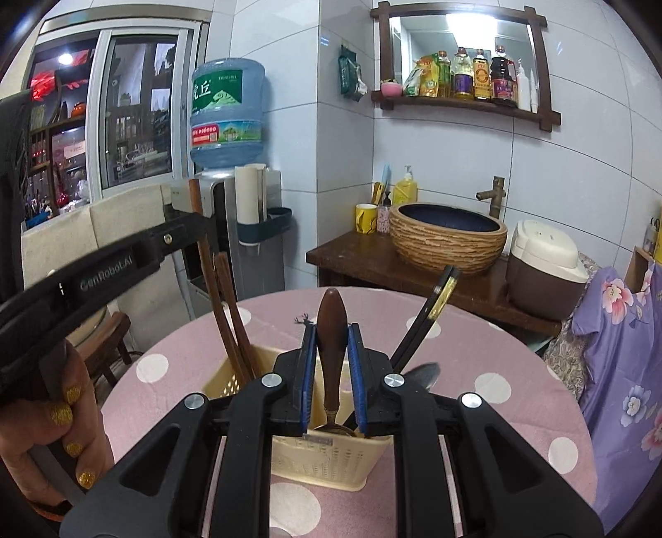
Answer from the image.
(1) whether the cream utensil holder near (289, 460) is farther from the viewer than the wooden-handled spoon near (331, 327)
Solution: Yes.
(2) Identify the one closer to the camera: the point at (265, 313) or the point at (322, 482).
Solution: The point at (322, 482).
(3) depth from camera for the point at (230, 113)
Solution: 63.0 cm.
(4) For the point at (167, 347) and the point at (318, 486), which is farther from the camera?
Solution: The point at (167, 347).
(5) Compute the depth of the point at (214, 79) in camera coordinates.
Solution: 55.8 cm.
